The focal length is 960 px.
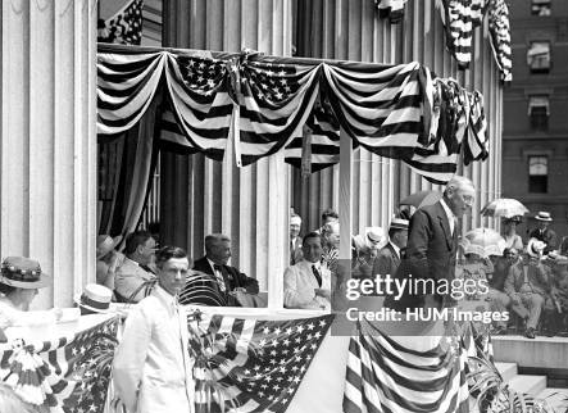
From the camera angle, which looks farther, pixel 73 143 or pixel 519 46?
pixel 519 46

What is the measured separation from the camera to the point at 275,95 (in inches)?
375

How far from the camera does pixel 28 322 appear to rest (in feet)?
20.6

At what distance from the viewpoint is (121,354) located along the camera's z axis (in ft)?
18.8

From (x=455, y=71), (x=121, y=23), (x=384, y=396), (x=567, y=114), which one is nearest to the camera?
(x=384, y=396)

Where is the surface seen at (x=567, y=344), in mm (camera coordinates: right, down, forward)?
(3820, 1859, 13020)

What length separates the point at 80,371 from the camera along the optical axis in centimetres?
632

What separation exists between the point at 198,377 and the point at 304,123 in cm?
336

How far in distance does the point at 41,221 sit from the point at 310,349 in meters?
2.35

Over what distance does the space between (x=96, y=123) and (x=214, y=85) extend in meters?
1.46

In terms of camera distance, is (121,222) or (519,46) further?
(519,46)

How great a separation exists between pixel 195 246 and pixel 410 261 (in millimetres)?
4421

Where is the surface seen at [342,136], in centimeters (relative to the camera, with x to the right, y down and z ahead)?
(59, -70, 966)

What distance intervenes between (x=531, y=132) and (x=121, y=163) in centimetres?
4539

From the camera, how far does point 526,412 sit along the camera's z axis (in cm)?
671

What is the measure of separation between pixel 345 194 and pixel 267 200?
2.18 meters

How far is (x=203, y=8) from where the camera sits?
457 inches

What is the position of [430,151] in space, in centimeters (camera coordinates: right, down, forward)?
(161, -60, 1059)

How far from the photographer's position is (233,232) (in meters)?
11.3

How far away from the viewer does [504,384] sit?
7.26 m

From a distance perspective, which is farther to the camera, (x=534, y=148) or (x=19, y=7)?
(x=534, y=148)

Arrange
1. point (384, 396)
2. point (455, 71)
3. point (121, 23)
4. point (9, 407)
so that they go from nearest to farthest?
point (9, 407), point (384, 396), point (121, 23), point (455, 71)

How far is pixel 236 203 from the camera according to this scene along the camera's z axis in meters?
11.3
